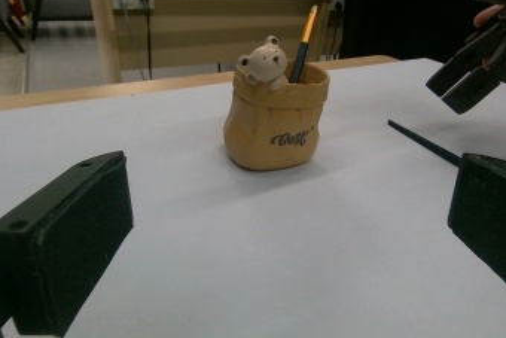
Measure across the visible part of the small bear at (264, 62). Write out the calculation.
Real size ≈ 3.1 cm
Edge pixels: (255, 49), (281, 86)
Apparent size = √((281 - 255)² + (86 - 49)²) = 45 px
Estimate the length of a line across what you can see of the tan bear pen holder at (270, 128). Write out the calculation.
Real size ≈ 7.2 cm
Edge pixels: (231, 106), (317, 124)
Apparent size = √((317 - 231)² + (124 - 106)²) = 88 px
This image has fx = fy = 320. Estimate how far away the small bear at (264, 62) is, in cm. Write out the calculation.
Depth = focal length × real size / apparent size = 320 × 3.1 / 45 = 22.0 cm
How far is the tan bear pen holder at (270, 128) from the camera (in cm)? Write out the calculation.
Depth = focal length × real size / apparent size = 320 × 7.2 / 88 = 26.2 cm
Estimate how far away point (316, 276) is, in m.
0.190
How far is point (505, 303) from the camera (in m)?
0.185
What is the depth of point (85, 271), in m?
0.071
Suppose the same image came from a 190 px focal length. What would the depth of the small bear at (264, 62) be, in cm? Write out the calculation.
Depth = focal length × real size / apparent size = 190 × 3.1 / 45 = 13.1 cm
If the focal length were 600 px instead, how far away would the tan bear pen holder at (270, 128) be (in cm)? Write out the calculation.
Depth = focal length × real size / apparent size = 600 × 7.2 / 88 = 49.1 cm
